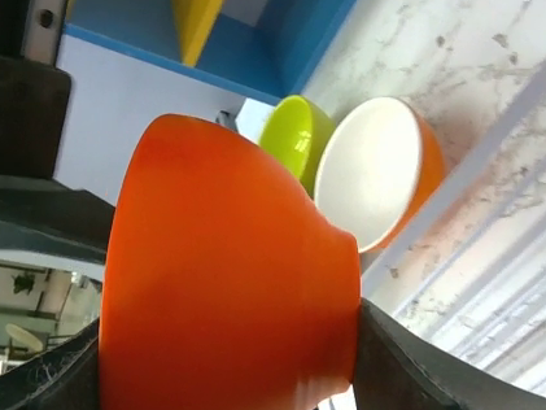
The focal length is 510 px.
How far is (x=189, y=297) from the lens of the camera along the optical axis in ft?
0.339

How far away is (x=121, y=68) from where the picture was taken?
0.745m

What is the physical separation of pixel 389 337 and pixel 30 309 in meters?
4.515

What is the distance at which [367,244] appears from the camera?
1.221 ft

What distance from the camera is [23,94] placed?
16.7 cm

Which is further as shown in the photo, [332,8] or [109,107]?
[109,107]

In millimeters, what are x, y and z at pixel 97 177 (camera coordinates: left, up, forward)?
(304, 48, 870)

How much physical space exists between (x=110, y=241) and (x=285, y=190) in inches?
1.80

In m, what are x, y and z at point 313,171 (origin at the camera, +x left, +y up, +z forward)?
(-0.036, 0.029, 0.462)

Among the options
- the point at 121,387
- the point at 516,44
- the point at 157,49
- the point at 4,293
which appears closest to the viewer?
the point at 121,387

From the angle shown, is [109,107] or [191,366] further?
[109,107]

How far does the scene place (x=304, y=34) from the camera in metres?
0.609

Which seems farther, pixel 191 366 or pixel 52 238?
pixel 52 238

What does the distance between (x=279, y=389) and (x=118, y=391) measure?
3.5 cm

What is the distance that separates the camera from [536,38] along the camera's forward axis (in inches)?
13.47

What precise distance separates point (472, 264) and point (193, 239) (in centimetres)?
28.0

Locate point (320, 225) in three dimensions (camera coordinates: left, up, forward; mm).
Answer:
(-12, -5, 131)

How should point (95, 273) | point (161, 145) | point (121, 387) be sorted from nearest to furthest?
1. point (121, 387)
2. point (161, 145)
3. point (95, 273)

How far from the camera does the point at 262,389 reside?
0.108m

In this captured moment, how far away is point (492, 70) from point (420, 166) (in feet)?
0.327

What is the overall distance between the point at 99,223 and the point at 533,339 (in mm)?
261

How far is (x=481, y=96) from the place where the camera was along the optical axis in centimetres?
37.0

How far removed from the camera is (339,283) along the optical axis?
12.6cm
